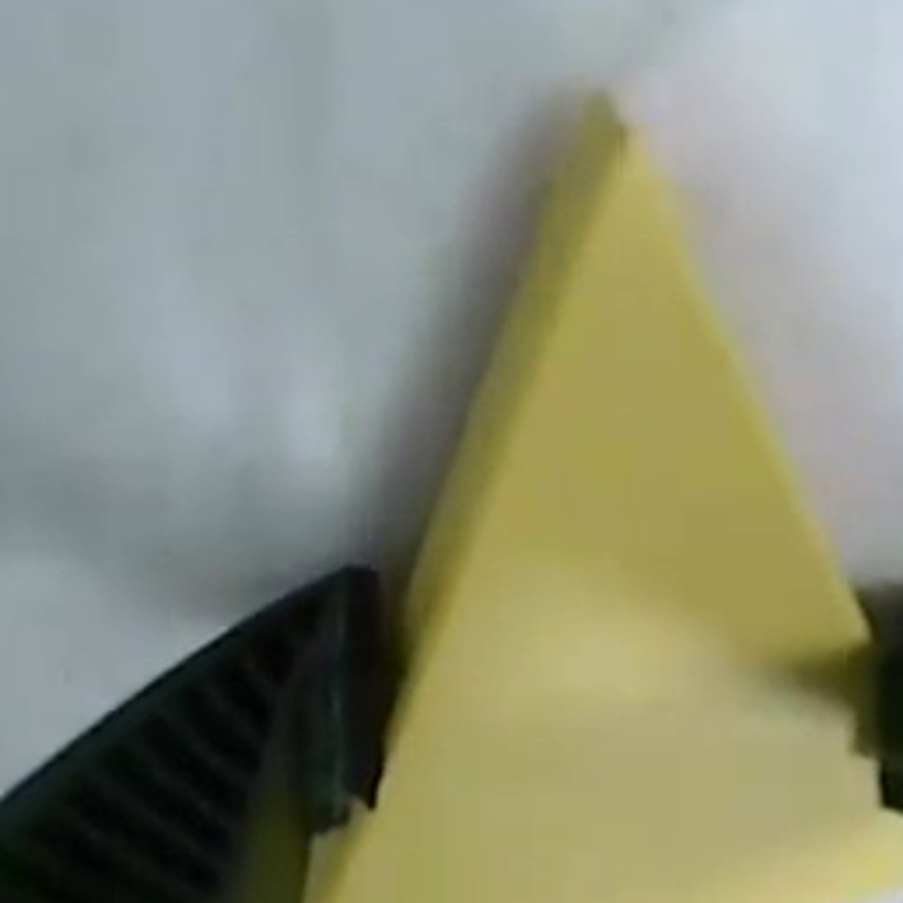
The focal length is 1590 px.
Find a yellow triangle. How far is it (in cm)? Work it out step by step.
Position in the image: (635, 789)
Endpoints: (406, 611), (866, 759)
Size in pixels = √((866 − 406)² + (759 − 611)²) = 483 px
Physical size ≈ 3.5 cm
Depth = focal length × physical size / size in pixels = 1590 × 3.5 / 483 = 11.5 cm
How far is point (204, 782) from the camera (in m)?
0.102
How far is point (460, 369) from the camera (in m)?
0.104
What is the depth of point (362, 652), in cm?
11.1
